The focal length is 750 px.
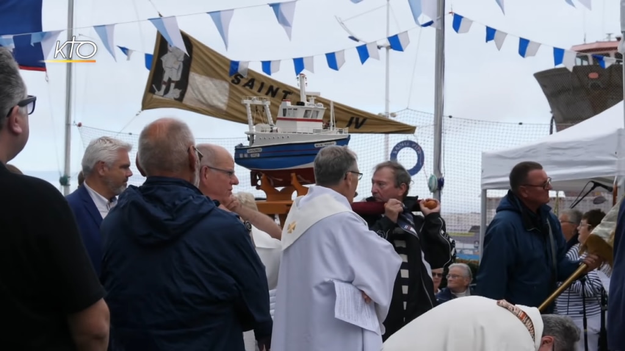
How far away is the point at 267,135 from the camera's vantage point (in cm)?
980

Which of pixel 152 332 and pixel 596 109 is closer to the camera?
pixel 152 332

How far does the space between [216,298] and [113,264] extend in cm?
41

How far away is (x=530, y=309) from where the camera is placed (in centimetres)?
269

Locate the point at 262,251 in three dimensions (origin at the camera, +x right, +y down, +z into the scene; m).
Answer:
(-0.28, 0.44, 4.25)

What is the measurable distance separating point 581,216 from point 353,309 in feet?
15.9

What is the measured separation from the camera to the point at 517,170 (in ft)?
15.8

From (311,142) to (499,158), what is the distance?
2855 mm

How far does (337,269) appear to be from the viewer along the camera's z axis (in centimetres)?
359

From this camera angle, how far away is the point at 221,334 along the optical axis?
260 cm

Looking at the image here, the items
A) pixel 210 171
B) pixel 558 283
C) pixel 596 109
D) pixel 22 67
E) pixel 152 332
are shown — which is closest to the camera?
pixel 152 332

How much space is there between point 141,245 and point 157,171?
0.29 metres

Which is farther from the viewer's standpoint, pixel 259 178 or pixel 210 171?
pixel 259 178

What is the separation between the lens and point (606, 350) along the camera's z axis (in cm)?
550

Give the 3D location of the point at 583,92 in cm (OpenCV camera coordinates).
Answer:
(728, -222, 2005)

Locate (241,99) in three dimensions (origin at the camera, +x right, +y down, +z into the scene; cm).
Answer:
(-112, -120, 1174)

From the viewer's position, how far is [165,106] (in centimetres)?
1159

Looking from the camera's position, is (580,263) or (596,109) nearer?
(580,263)

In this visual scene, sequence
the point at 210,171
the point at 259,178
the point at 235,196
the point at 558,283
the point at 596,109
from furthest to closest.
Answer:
the point at 596,109
the point at 259,178
the point at 558,283
the point at 235,196
the point at 210,171

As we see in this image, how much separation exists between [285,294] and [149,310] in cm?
130

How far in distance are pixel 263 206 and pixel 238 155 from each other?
11.0 ft

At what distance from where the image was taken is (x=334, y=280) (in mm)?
3574

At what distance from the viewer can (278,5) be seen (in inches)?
367
